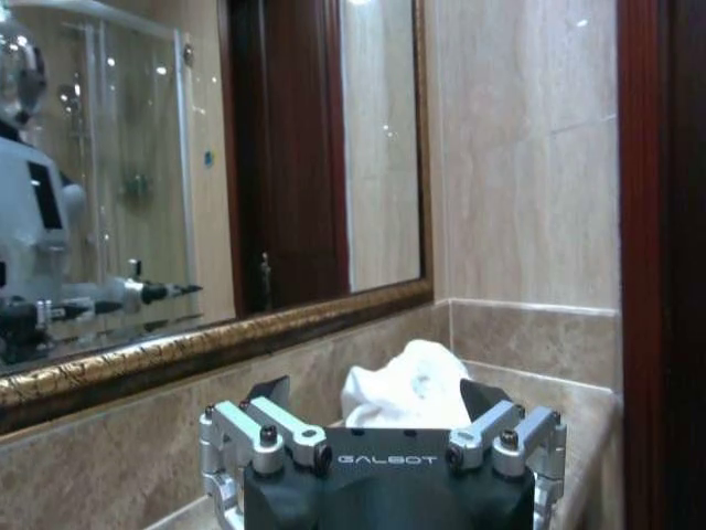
Q: Estimate the distance from the camera to the towel at (406, 383).
A: I'd estimate 0.59 meters.
Q: Give me the depth of pixel (85, 82).
A: Approximately 1.82 meters.
Q: What depth would a depth sensor at the camera report for pixel (311, 131)?
A: About 1.49 meters.
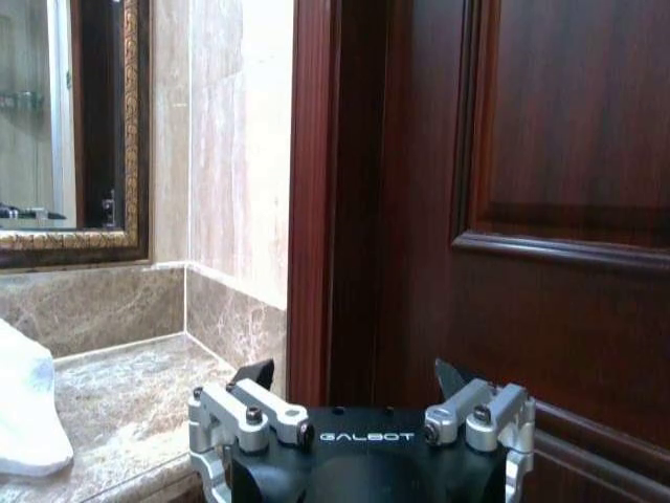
Q: Estimate the distance from the camera to the towel at (27, 410).
A: I'd estimate 0.41 meters.
Q: Give me the depth of pixel (73, 342).
A: Approximately 0.63 meters.
Q: What depth would a depth sensor at the camera report for pixel (71, 367)?
A: About 0.60 meters.
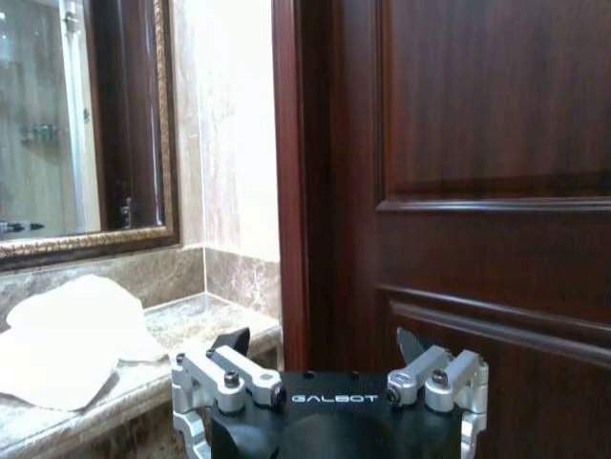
Q: Estimate the distance from the camera to the counter at (205, 319).
A: I'd estimate 0.82 meters.
Q: Give me the depth of the door at (476, 172).
A: Approximately 0.57 meters.
Q: What depth would a depth sensor at the camera report for pixel (509, 414)?
A: About 0.56 meters.
